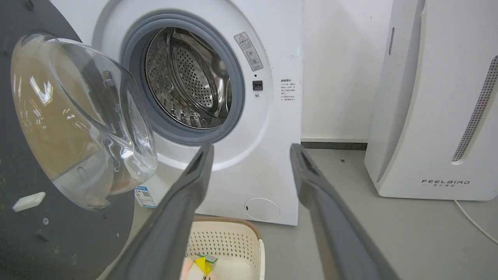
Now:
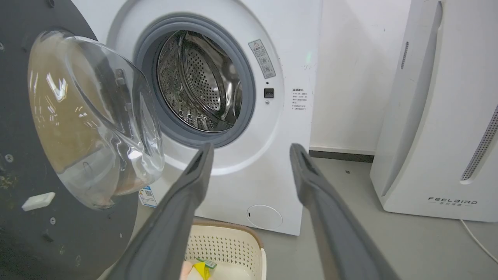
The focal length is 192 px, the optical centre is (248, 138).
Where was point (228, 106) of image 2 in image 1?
[220, 103]
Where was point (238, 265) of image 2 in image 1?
[239, 258]
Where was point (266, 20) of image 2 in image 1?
[249, 11]
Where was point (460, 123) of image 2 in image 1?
[448, 105]
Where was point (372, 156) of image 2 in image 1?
[365, 144]
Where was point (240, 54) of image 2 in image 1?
[227, 48]
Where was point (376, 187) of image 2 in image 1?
[371, 174]
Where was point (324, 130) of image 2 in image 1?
[317, 121]
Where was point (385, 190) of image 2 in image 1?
[380, 176]
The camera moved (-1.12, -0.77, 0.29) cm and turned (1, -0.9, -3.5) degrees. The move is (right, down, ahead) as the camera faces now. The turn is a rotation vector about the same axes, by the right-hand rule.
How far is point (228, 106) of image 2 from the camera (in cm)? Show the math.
Match in image 1: (220, 103)
Lens distortion: small
With the camera's turn undone = (220, 103) rotated by (-1, 0.9, 3.5) degrees = (225, 105)
Parallax in x = 225 − 228 = -3 px, too small to triangulate
Estimated depth ≈ 88.9 cm
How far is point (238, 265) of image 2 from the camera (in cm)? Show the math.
Match in image 1: (239, 258)
Lens distortion: small
With the camera's turn undone = (239, 258) rotated by (-1, 0.9, 3.5) degrees = (234, 262)
Parallax in x = 234 − 238 = -4 px, too small to triangulate
Estimated depth ≈ 54.2 cm
